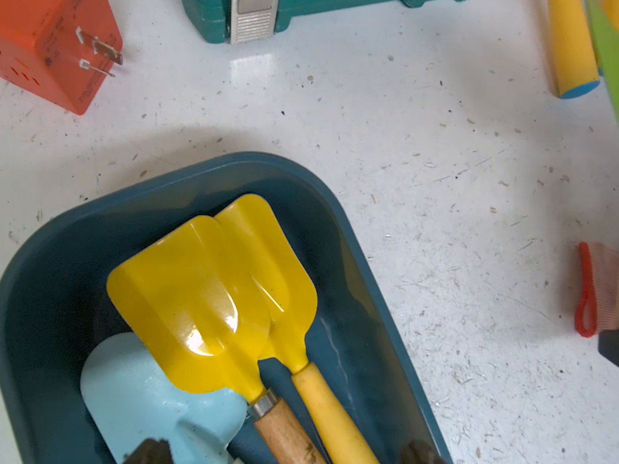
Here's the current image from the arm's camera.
### Side of the yellow shovel @ 183,292 with respect to the end effector: left or right? Tell me briefly.
Going by the photo, left.

### If the end effector travels 60 mm straight along where it's pointed, does it stop short of the yellow shovel @ 183,292? Answer yes or no.
yes

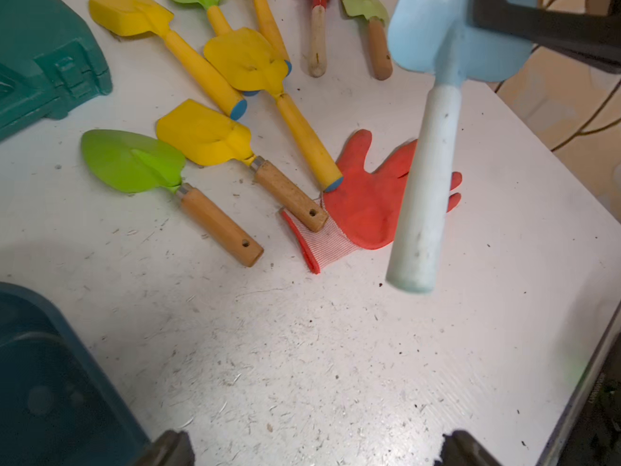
### Side of the pale blue shovel with respect to the end effector: left or right? Tell me briefly.
Going by the photo, right.

### If the end effector travels 400 mm straight along where it's pointed, does it stop short of the pale blue shovel? Answer yes or no.
no

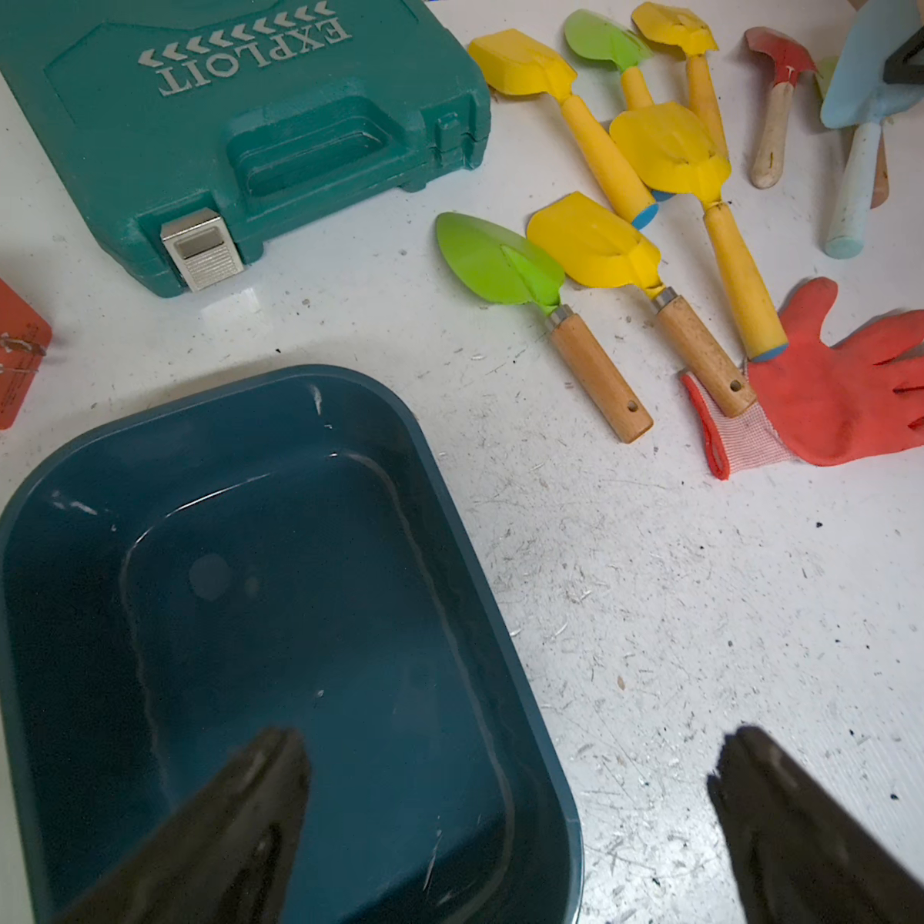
### Side of the dark teal storage box @ 250,110 with respect to the end effector: left or right? Tell me briefly.
Going by the photo, left.

### If the end effector travels 620 mm straight along where it's pointed, does it stop short of the dark teal storage box @ 250,110? Answer yes or no.
no

